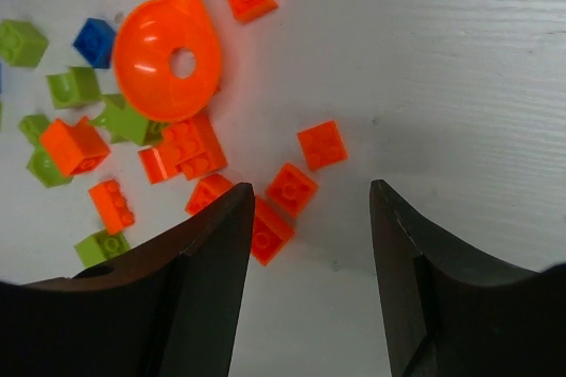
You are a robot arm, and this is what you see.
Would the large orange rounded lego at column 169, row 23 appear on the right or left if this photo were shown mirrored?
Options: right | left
right
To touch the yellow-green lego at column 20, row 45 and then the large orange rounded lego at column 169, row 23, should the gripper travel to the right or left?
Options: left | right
right
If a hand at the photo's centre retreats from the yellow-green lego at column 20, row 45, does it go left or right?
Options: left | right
right
